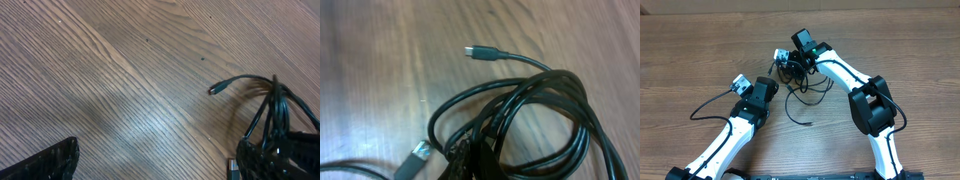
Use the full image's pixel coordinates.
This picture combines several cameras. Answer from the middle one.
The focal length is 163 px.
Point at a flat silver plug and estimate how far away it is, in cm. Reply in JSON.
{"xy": [415, 157], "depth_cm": 13.9}
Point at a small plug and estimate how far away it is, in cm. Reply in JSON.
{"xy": [482, 52], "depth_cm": 15.7}
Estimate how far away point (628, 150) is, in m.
0.146
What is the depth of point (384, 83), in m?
0.152
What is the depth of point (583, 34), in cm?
16.5
